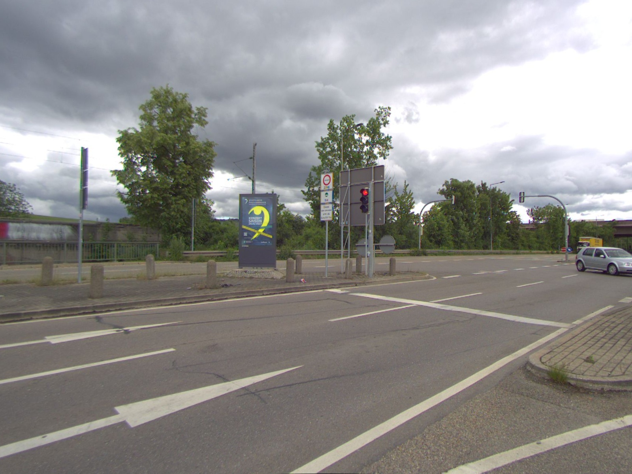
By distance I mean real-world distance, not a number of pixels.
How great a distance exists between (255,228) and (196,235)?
42.8 feet

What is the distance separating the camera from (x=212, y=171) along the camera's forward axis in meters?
25.1

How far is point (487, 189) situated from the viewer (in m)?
61.3

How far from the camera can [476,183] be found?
62352 millimetres

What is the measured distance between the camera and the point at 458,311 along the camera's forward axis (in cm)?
802

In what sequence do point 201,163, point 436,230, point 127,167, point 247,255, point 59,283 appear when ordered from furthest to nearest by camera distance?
point 436,230 > point 201,163 > point 127,167 > point 247,255 > point 59,283

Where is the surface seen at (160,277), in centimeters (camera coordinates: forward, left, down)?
(1217, 480, 120)

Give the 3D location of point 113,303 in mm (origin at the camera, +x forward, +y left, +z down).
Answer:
(8041, 4102, 1311)

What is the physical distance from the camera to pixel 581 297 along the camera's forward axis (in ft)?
34.7

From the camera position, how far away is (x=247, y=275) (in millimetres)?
12928

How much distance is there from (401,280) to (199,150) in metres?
15.6

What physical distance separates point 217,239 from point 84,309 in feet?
59.9

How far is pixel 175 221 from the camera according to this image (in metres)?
24.0

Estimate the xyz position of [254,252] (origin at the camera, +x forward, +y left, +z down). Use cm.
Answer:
(1435, 223, 57)

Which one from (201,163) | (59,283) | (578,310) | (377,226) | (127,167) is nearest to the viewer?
(578,310)

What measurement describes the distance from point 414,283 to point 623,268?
1454 cm

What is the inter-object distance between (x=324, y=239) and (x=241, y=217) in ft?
62.7

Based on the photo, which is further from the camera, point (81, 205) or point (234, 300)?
point (81, 205)

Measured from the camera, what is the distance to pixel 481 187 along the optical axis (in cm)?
6239

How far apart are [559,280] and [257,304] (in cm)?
1284

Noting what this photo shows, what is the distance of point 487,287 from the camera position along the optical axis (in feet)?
39.9

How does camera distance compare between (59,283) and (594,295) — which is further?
(594,295)

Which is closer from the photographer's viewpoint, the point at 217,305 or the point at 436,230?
the point at 217,305
